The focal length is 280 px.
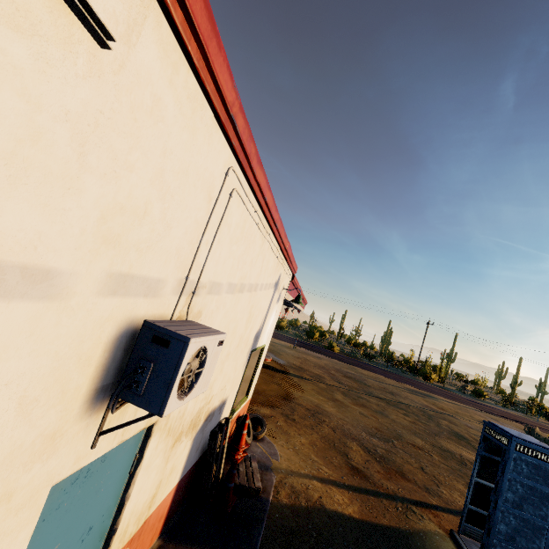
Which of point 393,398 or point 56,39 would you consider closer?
point 56,39

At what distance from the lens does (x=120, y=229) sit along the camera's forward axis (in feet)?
5.13

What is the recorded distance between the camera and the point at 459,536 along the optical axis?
20.4ft

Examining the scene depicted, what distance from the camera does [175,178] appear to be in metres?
1.88

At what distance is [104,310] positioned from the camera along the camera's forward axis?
163 cm

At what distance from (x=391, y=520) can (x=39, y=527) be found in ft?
23.8

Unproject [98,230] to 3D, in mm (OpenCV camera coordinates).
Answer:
(-889, -220, 1427)

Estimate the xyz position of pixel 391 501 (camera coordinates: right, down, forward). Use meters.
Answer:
(2.94, 5.67, 7.04)

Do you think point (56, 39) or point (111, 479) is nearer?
point (56, 39)

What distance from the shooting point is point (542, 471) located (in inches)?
216

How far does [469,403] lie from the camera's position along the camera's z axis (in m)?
28.8

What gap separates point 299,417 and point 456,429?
37.9 feet

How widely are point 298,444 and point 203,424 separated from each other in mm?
5096

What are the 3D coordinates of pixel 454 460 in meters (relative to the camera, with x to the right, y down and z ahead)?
(7.33, 7.58, 11.46)

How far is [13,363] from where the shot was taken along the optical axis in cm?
122

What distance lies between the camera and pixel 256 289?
5024 mm

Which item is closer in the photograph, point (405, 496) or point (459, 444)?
point (405, 496)

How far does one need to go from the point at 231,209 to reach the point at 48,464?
92.1 inches

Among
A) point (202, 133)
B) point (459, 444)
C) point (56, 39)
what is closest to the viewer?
point (56, 39)

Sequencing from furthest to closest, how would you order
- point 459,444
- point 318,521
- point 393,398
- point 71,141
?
point 393,398 > point 459,444 > point 318,521 > point 71,141

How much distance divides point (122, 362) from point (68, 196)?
121 centimetres

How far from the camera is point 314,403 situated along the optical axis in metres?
13.1

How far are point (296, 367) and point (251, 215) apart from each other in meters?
18.4
